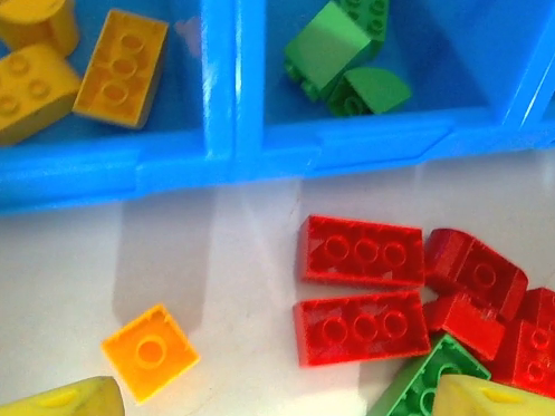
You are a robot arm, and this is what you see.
Turn the picture upside down. Is the yellow brick @ (120, 83) now to the right or left of the green lego @ (331, 44)?
right
If the green lego @ (331, 44) were nudged slightly rightward in the image, would it get farther sideways from the yellow brick @ (120, 83)?
yes
